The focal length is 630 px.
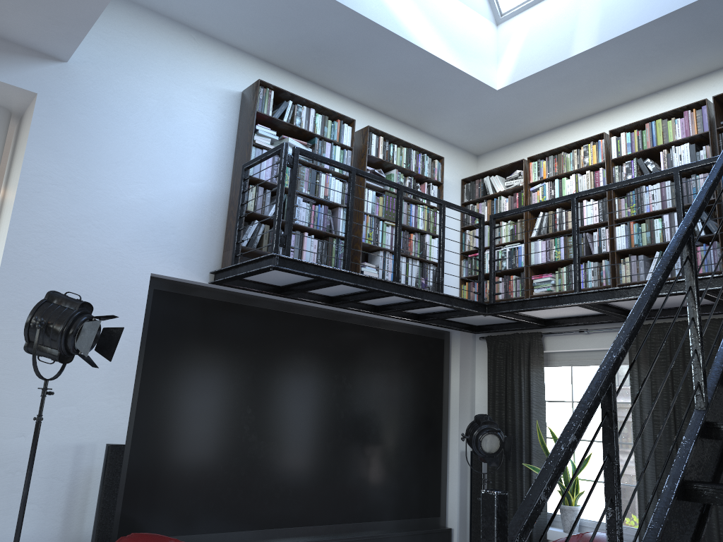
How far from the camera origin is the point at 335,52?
5444 millimetres

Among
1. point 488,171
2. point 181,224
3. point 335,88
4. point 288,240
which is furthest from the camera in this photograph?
point 488,171

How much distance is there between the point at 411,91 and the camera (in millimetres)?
6011

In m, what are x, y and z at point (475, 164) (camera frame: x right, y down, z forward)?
(1.34, -0.96, 7.33)

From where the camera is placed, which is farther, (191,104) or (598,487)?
(598,487)

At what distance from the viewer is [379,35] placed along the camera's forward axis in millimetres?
5163

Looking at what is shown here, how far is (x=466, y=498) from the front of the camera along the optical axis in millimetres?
6317

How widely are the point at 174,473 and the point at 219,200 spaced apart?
83.4 inches

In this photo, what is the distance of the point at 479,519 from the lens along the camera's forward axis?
607cm

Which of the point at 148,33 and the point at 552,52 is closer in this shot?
the point at 148,33

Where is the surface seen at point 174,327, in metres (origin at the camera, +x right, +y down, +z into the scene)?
(-1.44, 0.63, 4.81)

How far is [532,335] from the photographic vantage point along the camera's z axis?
6.14 meters

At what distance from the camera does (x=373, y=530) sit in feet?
18.6

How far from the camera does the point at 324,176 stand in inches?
217

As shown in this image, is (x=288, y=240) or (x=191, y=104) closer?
(x=288, y=240)

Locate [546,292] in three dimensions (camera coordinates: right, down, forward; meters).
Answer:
(1.76, 0.44, 5.93)

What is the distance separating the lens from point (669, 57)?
17.1ft

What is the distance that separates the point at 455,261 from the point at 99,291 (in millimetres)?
3761

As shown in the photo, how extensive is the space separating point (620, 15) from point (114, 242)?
429 centimetres

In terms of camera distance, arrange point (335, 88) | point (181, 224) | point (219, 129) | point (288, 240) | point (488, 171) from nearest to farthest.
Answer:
point (288, 240) < point (181, 224) < point (219, 129) < point (335, 88) < point (488, 171)

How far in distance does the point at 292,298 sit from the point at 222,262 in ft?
2.27

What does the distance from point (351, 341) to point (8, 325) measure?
289 centimetres

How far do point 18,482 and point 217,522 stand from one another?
4.91 ft
